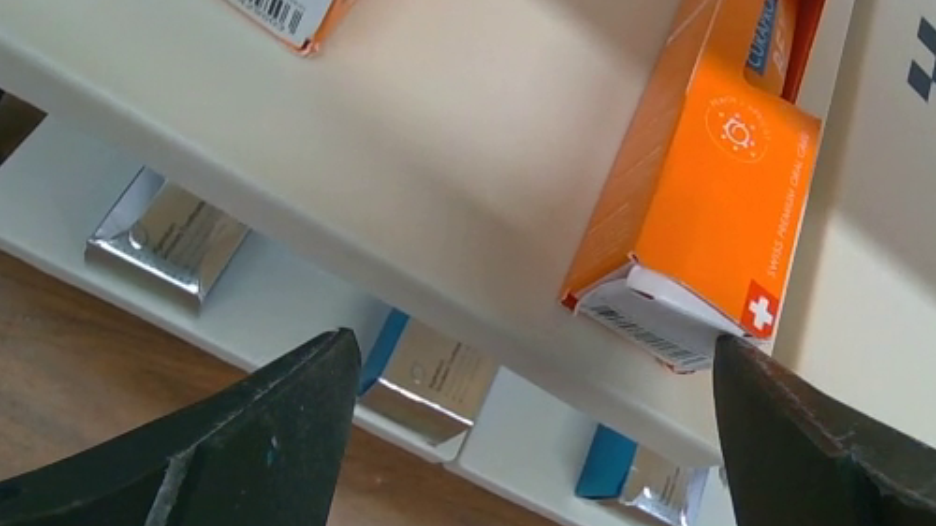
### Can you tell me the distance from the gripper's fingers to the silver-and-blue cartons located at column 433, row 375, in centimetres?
approx 18 cm

